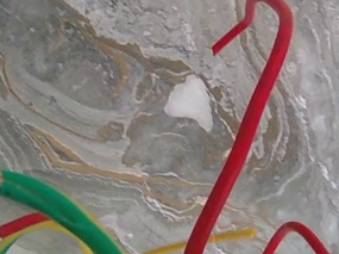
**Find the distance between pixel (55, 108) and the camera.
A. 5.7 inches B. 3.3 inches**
A.

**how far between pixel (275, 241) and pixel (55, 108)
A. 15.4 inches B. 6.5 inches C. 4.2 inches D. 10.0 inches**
C.

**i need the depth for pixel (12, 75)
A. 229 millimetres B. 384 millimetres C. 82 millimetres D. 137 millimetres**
D.

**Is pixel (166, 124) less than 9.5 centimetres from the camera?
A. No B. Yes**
A.

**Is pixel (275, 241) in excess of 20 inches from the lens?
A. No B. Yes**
A.

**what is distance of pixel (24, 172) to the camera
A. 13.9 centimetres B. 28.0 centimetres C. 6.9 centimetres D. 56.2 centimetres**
A.

